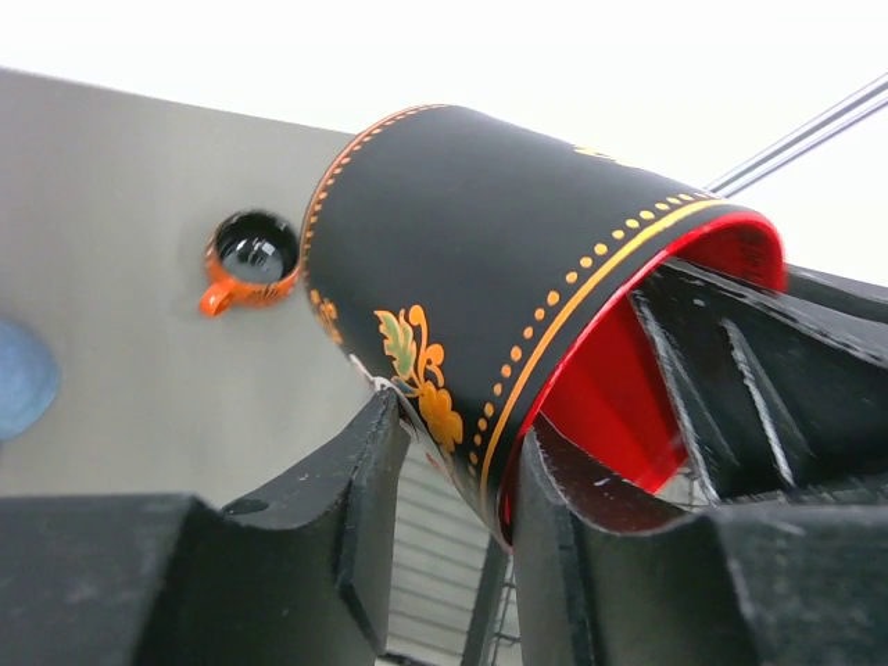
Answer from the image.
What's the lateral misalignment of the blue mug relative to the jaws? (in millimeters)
296 millimeters left
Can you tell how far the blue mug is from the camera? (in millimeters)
374 millimeters
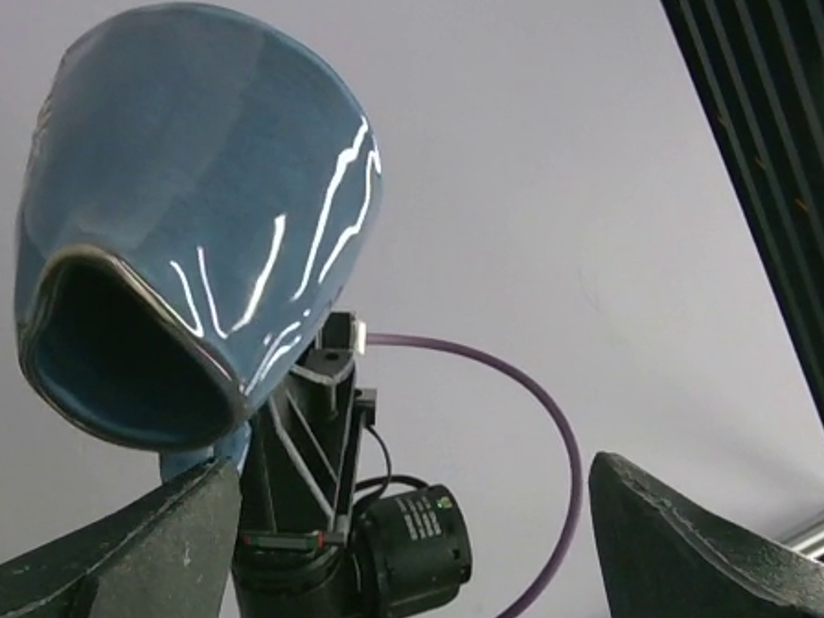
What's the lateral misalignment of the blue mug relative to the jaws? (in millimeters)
44 millimeters left
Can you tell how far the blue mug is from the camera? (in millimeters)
151 millimeters
